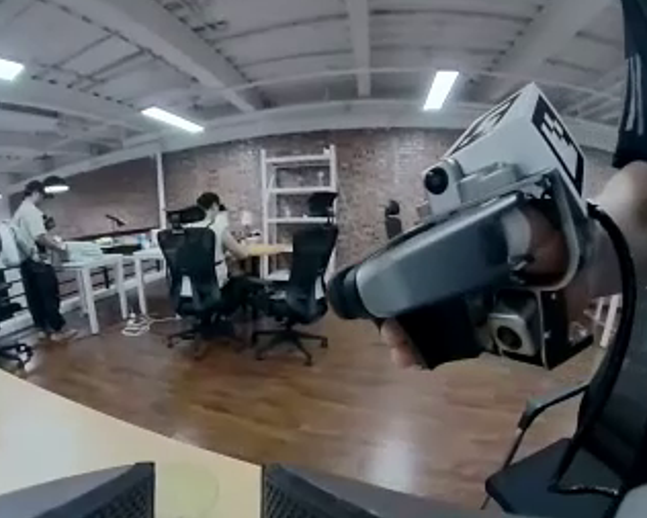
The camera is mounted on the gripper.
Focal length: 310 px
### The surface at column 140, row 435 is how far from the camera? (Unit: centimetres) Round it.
38

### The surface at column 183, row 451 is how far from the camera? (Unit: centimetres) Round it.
37

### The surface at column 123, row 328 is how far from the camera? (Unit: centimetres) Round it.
262

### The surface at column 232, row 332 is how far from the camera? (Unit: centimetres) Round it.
276

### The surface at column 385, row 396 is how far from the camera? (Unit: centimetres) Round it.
200

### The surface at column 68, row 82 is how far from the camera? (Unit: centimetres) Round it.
275

